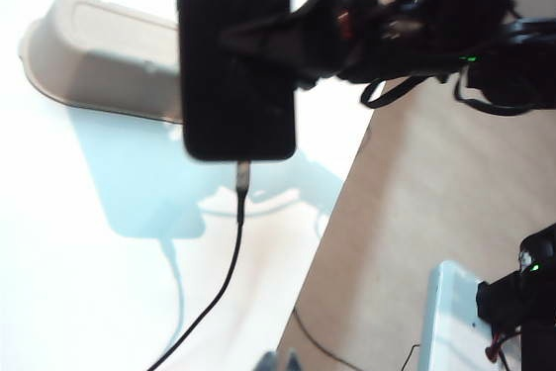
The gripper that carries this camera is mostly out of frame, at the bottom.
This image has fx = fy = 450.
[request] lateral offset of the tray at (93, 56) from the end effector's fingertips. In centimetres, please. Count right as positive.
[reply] -19.1
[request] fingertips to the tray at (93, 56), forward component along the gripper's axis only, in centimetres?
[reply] 32.5
